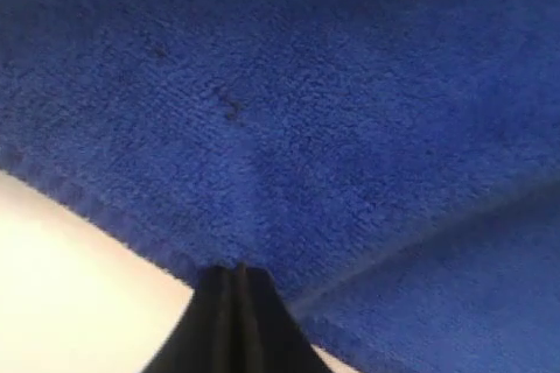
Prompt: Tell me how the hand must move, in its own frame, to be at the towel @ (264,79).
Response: 0.7 centimeters to the right, 4.3 centimeters up, 2.4 centimeters forward.

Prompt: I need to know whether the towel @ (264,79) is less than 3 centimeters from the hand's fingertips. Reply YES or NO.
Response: NO.

